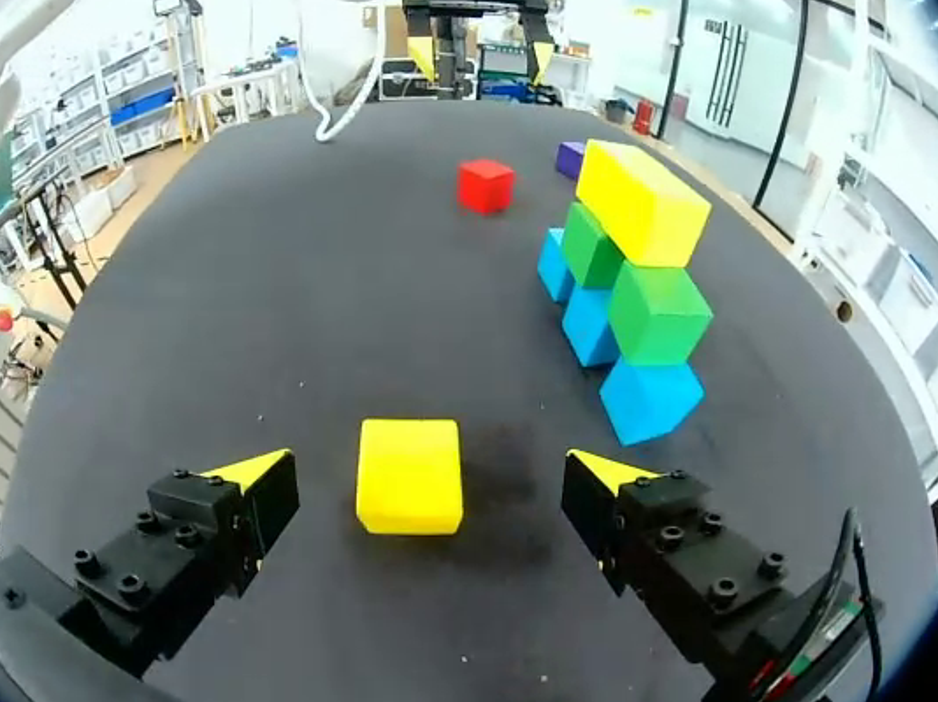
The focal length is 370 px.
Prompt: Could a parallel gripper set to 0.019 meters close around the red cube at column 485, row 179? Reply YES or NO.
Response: NO

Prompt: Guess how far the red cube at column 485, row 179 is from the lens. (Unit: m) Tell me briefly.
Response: It's roughly 0.245 meters from the lens.

